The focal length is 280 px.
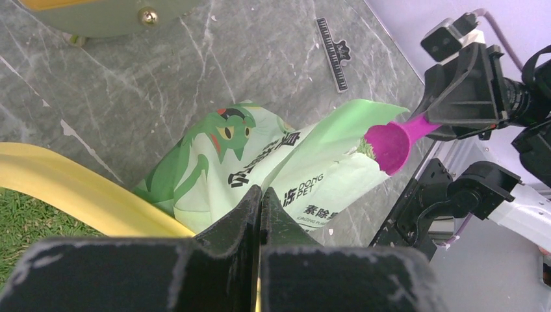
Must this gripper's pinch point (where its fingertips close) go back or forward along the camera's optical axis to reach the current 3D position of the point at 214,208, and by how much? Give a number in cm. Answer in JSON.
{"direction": "forward", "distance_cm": 8.6}

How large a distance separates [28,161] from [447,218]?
0.643 meters

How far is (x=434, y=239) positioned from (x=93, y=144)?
0.598 meters

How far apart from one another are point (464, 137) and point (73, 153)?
471 mm

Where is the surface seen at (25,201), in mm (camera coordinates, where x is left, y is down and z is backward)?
(255, 44, -283)

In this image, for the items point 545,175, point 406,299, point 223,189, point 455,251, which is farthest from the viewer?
point 455,251

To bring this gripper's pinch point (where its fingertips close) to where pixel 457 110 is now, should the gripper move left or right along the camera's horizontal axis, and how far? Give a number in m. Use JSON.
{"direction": "right", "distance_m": 0.208}

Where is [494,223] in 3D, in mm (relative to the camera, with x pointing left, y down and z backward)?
(-512, 154, -647)

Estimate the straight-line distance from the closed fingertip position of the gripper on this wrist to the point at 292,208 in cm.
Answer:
7.1

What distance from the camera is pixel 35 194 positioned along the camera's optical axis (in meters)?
0.188

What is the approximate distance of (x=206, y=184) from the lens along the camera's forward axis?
244 mm

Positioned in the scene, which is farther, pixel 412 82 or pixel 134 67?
pixel 412 82

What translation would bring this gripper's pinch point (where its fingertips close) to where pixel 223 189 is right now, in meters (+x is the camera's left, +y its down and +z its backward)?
(0.038, 0.010, -0.091)

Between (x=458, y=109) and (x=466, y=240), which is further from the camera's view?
(x=466, y=240)

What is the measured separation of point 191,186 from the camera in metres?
0.260

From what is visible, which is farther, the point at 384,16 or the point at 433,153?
the point at 384,16

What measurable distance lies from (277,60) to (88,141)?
30.6 cm

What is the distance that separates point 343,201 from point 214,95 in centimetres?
25.6

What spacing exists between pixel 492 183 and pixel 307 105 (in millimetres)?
313

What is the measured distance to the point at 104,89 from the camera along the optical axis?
0.351 m

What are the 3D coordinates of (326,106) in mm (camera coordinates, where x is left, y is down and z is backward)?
(-93, -91, -502)

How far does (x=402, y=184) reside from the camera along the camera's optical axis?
54.6 cm

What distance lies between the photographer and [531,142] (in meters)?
0.346

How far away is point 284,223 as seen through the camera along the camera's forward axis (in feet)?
0.301

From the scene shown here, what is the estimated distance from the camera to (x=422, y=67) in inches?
26.34

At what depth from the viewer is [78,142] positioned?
0.327 m

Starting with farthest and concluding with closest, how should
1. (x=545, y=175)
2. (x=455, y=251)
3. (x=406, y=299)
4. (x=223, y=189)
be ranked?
1. (x=455, y=251)
2. (x=545, y=175)
3. (x=223, y=189)
4. (x=406, y=299)
